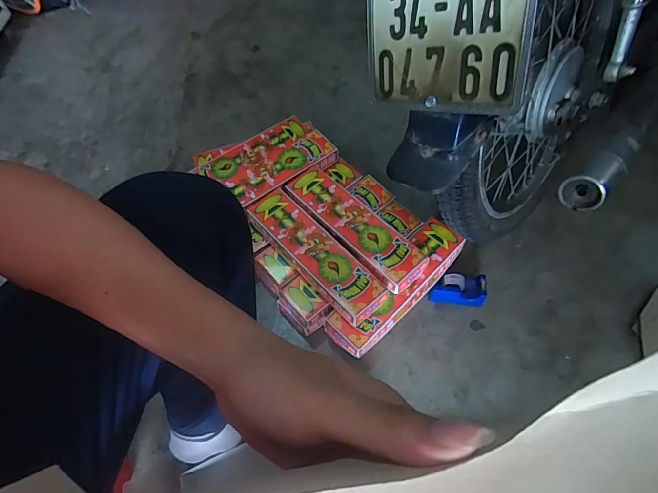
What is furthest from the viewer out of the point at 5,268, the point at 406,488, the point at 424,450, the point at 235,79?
the point at 235,79

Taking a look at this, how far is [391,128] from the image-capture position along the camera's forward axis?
1.027 m

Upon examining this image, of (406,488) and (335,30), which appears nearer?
(406,488)

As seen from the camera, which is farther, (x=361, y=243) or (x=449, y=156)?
(x=361, y=243)

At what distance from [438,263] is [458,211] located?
5.72 inches

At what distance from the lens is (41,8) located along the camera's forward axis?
4.344 feet

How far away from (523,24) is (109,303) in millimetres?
429

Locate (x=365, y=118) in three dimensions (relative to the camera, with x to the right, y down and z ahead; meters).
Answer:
(0.098, -0.344, 1.056)

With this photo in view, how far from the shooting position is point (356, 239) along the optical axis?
73.3 centimetres

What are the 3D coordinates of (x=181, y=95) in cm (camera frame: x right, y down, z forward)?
(-43.7, -44.5, 114.0)

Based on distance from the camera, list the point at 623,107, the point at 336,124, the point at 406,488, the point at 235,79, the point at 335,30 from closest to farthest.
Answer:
the point at 406,488 → the point at 623,107 → the point at 336,124 → the point at 235,79 → the point at 335,30

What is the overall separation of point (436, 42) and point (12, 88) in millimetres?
1297

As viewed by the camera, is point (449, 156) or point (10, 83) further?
point (10, 83)

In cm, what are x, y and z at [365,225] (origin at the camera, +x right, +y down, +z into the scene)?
(7.0, -4.1, 75.0)

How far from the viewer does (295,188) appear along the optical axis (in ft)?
2.620

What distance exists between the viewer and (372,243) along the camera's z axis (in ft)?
2.385

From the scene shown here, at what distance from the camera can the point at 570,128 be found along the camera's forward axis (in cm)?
76.4

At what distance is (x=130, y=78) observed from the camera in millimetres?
1192

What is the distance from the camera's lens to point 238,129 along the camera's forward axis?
1.088m

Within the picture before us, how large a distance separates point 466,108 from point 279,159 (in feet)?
1.544

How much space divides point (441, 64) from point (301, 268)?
405 millimetres

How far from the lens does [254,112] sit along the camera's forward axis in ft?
3.645

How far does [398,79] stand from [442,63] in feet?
0.192
